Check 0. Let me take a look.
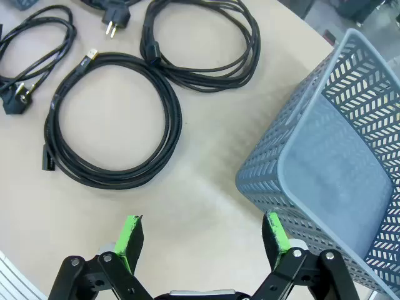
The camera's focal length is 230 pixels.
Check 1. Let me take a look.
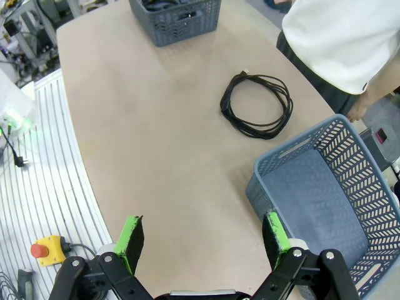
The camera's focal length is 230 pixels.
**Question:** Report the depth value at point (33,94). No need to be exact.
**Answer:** 0.70 meters.

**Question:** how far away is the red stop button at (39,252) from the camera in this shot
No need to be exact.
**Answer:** 0.41 meters.

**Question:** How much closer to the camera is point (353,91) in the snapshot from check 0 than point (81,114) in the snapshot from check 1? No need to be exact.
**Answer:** 0.24 meters.

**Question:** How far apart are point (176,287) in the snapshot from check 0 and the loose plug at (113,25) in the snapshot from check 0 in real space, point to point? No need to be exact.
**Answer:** 0.34 meters.

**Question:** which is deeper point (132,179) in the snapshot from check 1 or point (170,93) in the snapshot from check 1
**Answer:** Point (170,93) in the snapshot from check 1.

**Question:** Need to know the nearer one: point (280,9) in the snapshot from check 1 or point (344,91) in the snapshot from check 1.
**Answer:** Point (344,91) in the snapshot from check 1.

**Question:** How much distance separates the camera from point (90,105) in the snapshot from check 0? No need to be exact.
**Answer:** 0.25 meters.

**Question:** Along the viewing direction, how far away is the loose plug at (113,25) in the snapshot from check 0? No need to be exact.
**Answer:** 0.26 meters.

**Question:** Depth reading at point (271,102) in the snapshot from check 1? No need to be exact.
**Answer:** 0.52 meters.

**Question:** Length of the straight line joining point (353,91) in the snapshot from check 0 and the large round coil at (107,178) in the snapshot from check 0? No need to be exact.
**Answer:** 0.34 meters.

